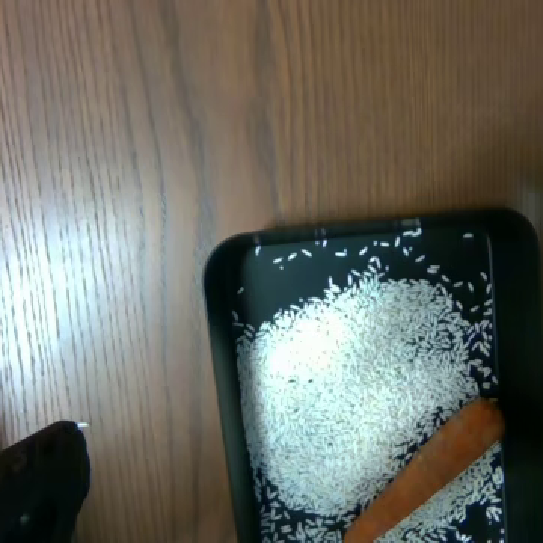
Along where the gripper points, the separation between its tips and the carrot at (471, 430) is 157 mm.
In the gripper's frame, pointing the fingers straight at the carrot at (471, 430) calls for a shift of 96 mm to the right and 147 mm down.
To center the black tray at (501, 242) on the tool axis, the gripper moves 115 mm to the right and 44 mm down.
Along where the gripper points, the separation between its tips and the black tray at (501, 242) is 210 mm.
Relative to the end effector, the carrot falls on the right.
